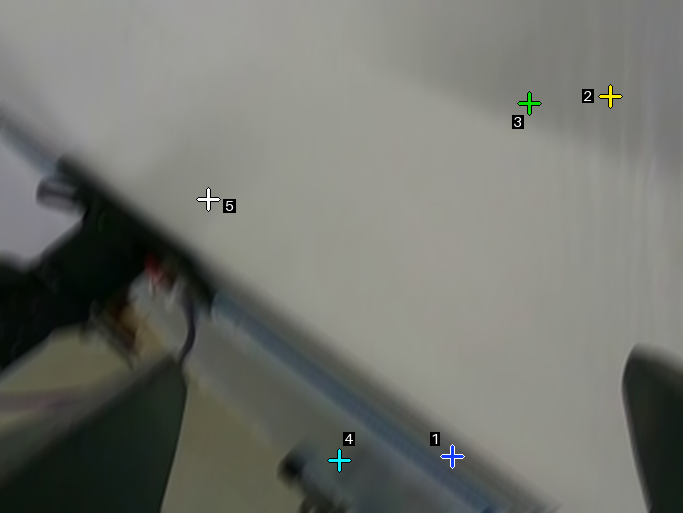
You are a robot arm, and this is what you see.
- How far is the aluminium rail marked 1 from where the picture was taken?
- Approx. 41.0 cm.
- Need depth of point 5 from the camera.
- Approx. 41.1 cm.
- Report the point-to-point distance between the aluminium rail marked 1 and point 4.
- Approx. 29.6 cm.
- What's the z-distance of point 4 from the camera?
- Approx. 69.0 cm.
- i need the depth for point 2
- Approx. 14.1 cm.
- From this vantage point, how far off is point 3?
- Approx. 16.1 cm.
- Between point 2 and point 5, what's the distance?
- Approx. 29.5 cm.
